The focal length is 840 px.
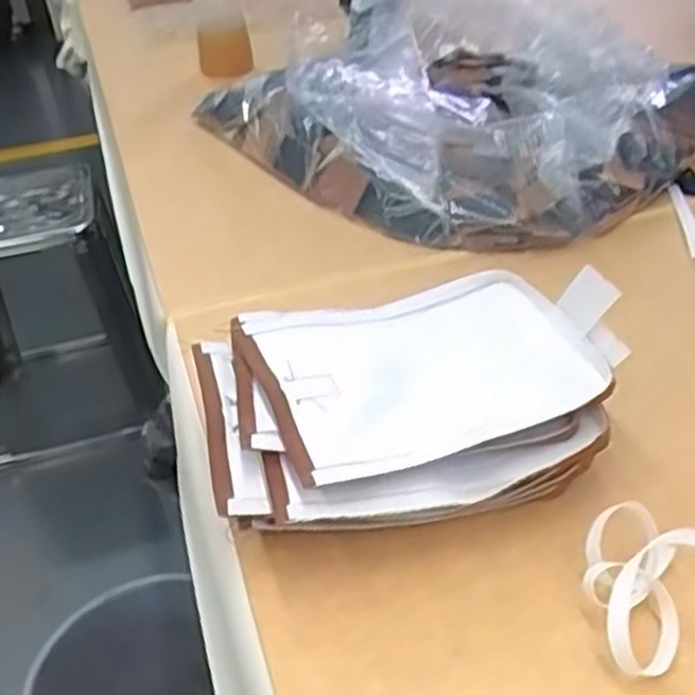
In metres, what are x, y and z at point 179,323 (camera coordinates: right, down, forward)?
(-0.118, -0.017, 0.600)

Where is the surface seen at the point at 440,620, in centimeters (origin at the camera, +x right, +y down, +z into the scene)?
(4.3, 12.5, 38.1)

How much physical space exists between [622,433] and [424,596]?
157 mm

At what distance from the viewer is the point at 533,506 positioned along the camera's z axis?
43.0 centimetres

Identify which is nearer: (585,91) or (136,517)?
(585,91)

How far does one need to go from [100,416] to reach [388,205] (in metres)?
1.265

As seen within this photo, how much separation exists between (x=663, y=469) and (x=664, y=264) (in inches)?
8.36

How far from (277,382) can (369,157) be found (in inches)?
12.52

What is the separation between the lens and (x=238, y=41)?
0.964 metres

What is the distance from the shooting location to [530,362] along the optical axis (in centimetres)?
45.3

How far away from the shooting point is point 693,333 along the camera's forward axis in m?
0.543

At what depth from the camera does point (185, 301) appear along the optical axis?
2.018 ft

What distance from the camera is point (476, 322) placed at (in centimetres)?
48.3

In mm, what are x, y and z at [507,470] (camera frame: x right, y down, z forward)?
(79, 61, 412)

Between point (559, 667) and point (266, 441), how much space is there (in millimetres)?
167

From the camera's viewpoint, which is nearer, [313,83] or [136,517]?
[313,83]

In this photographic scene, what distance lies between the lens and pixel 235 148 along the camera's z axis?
2.677 ft

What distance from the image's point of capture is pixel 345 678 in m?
0.362

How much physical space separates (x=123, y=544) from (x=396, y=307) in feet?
3.549

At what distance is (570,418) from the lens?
42.3 centimetres

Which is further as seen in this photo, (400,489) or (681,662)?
(400,489)

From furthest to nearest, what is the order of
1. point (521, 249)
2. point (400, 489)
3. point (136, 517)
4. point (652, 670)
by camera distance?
point (136, 517) > point (521, 249) > point (400, 489) > point (652, 670)

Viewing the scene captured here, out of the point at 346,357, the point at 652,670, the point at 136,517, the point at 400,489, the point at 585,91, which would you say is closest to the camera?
the point at 652,670
